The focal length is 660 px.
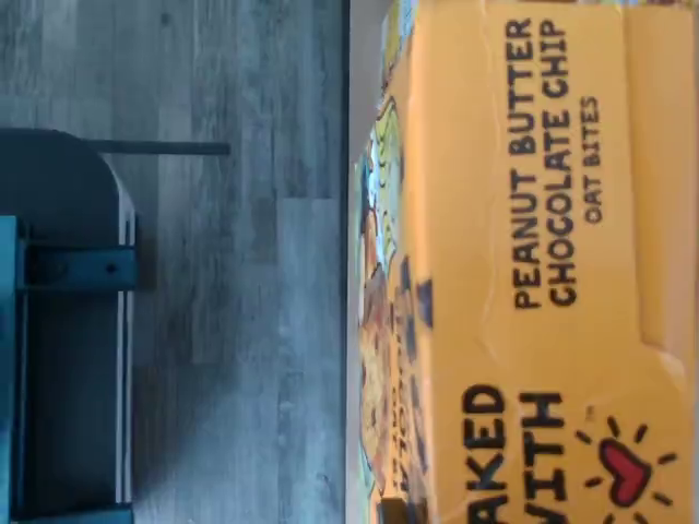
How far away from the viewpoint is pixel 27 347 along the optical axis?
623 mm

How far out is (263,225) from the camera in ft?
3.28

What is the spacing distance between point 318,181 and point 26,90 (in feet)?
1.45

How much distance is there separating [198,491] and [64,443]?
1.144 feet

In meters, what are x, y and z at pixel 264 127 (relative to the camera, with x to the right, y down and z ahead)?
(-0.145, -0.226, 1.016)

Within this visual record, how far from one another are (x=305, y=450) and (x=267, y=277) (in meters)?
0.26

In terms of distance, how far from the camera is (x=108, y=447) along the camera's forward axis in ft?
2.11

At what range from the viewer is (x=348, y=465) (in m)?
0.94

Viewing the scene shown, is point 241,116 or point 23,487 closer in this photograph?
point 23,487

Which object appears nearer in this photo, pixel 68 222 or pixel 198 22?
pixel 68 222

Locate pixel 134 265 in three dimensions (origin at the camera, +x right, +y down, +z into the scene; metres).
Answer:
(-0.215, -0.008, 0.636)

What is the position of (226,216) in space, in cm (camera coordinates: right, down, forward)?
(-19.9, -8.6, 99.1)

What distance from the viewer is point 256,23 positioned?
103.0cm

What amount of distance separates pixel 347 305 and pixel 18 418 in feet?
1.62

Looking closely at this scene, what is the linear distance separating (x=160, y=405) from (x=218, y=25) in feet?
1.90

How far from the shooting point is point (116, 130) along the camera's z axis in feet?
3.21

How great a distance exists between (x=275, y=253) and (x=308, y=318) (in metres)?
0.11

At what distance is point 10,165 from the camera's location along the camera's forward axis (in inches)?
24.99

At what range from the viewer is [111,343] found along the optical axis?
642 mm

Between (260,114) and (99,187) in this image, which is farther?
(260,114)

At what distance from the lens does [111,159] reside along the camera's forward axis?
97.4 cm
